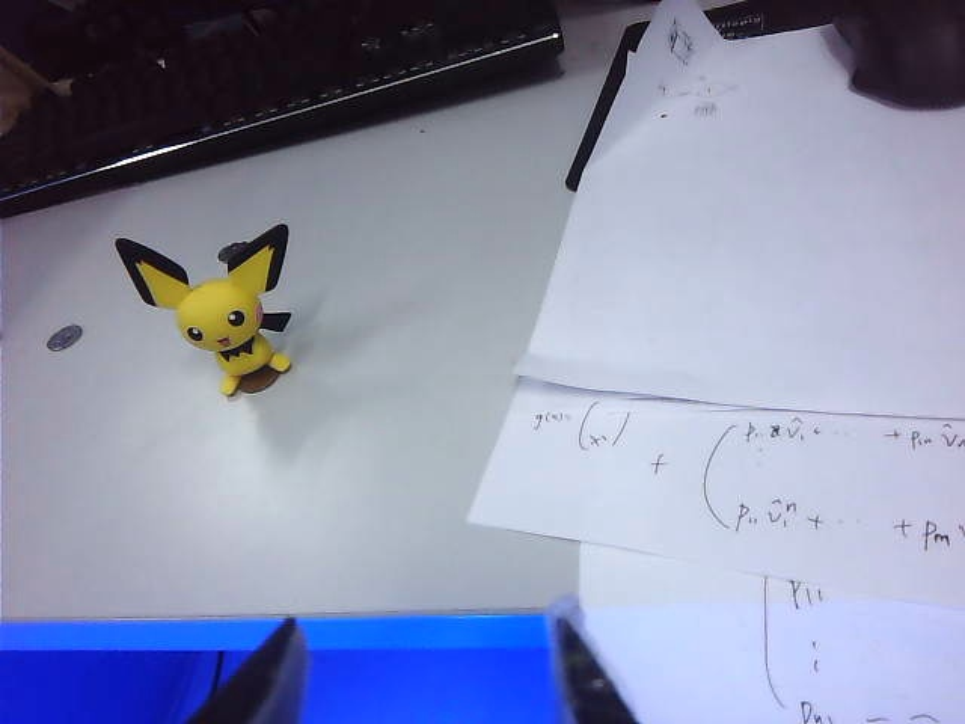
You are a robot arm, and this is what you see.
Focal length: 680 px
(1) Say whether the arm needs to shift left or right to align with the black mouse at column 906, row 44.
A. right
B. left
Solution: A. right
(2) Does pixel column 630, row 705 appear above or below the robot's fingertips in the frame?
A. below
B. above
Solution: A. below
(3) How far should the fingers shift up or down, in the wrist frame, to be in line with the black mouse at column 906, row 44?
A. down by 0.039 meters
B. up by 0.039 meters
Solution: B. up by 0.039 meters
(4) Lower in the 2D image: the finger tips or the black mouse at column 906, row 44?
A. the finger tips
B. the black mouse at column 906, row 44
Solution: A. the finger tips
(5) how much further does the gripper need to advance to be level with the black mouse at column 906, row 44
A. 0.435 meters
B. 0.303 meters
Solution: B. 0.303 meters
